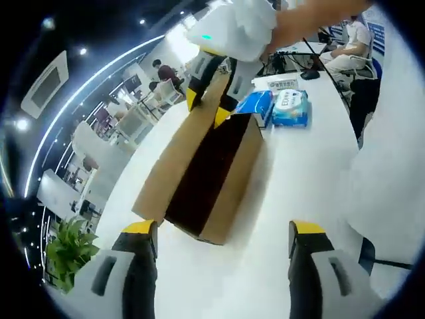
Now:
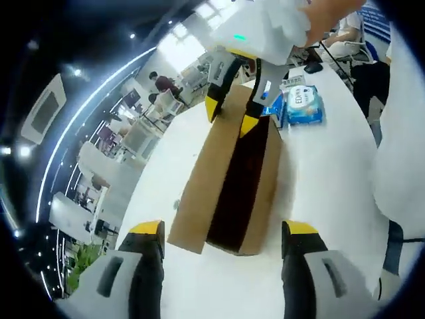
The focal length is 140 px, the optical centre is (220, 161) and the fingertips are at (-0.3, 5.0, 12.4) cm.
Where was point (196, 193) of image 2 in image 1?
[163, 173]
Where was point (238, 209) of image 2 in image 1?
[204, 195]
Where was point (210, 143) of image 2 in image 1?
[184, 131]
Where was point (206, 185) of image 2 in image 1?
[172, 167]
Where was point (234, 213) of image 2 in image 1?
[200, 199]
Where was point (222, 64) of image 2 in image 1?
[203, 59]
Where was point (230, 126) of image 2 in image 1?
[206, 117]
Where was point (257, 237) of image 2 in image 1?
[222, 227]
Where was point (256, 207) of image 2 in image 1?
[221, 197]
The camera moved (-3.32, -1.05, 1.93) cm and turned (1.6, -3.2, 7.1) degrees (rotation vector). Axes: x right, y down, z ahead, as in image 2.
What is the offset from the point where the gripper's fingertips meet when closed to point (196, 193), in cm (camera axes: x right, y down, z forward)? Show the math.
Same point in image 1: (163, 173)
Lens distortion: too large to triangulate
Depth ≈ 15.9 cm
Right of the camera ≈ -2.9 cm
Down from the camera ≈ 3.7 cm
From the fingertips = (right, down, depth) - fingertips = (-2.9, 3.7, 15.9) - (-0.3, 5.0, 12.4) = (-2.6, -1.3, 3.5) cm
Would the fingertips close on that exact spot? no
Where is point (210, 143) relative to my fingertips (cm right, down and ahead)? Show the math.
Same point in image 1: (184, 131)
Lens distortion: too large to triangulate
Depth ≈ 18.8 cm
Right of the camera = (x - centre x) × depth / focal length = (210 - 220) × 18.8 / 140 = -1.3 cm
Down from the camera = (y - centre y) × depth / focal length = (143 - 161) × 18.8 / 140 = -2.4 cm
From the fingertips = (right, down, depth) - fingertips = (-1.3, -2.4, 18.8) - (-0.3, 5.0, 12.4) = (-1.0, -7.4, 6.4) cm
Would the fingertips close on that exact spot? no
